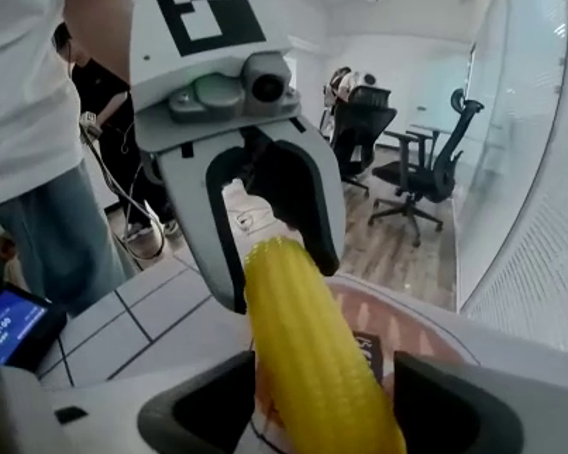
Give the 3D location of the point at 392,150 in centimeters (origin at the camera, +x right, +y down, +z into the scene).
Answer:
(204.1, -154.0, 369.8)

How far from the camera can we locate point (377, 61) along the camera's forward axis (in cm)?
324.2

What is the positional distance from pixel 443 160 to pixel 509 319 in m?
1.085

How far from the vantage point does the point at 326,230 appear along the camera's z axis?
13.6 centimetres

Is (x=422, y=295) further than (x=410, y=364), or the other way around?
(x=422, y=295)

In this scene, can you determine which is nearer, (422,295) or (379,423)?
(379,423)

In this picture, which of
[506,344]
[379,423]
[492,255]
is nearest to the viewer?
[379,423]

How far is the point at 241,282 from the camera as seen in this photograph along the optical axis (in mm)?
113

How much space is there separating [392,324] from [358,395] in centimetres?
8.7

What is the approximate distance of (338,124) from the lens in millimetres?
1656

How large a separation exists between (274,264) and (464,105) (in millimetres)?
1615

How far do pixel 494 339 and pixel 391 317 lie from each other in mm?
87

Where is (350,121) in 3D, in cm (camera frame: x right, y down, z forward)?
(50.6, -85.8, 158.7)

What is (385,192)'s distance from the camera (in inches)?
82.42

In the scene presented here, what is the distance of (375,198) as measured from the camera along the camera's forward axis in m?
1.987

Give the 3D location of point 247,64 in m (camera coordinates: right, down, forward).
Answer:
(-0.023, -0.091, 0.107)

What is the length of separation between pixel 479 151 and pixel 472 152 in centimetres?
21.1

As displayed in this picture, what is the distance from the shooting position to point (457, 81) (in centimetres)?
265.1

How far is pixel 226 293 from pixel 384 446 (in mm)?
97

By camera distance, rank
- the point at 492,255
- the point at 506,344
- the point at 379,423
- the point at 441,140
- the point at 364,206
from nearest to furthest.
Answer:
1. the point at 379,423
2. the point at 506,344
3. the point at 492,255
4. the point at 364,206
5. the point at 441,140

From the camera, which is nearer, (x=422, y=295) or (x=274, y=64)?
(x=274, y=64)

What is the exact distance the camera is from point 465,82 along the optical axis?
8.465 feet

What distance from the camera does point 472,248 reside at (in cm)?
94.3
